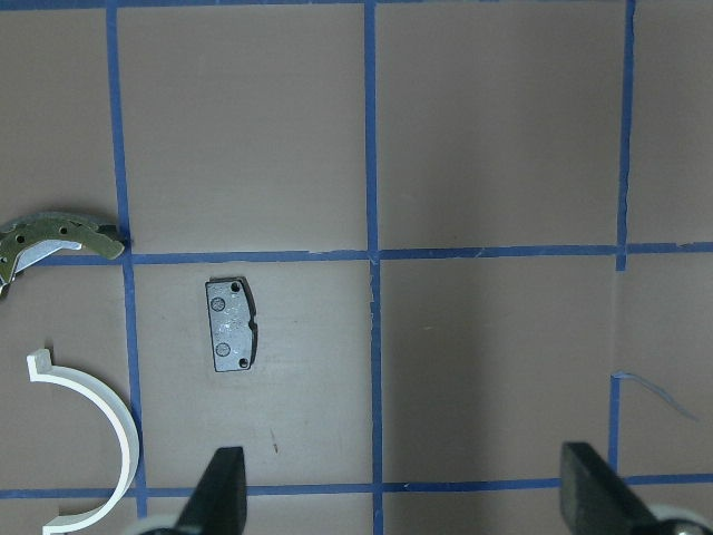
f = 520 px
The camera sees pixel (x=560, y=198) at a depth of 49.9cm.
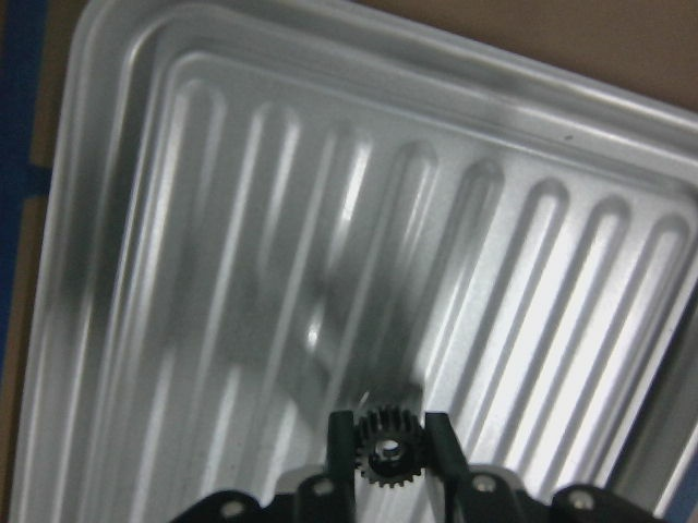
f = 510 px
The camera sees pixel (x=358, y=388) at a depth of 15.9cm.
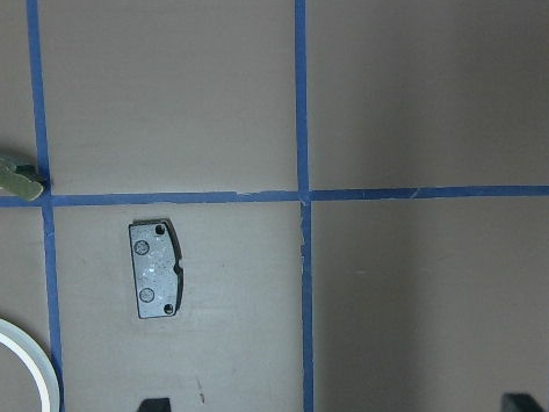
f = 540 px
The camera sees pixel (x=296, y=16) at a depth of 48.6cm.
